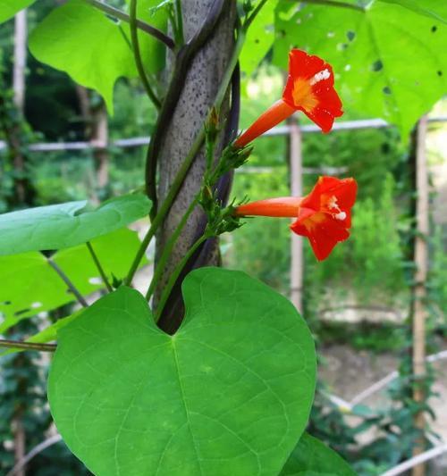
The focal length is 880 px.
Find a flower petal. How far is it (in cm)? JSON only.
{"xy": [312, 88], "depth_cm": 23.7}
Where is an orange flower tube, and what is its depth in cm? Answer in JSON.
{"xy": [314, 212], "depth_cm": 22.4}
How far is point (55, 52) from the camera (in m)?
0.307
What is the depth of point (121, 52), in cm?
31.2
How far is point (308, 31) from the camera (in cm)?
32.0
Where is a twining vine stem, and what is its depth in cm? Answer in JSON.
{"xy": [187, 159], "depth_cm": 25.0}
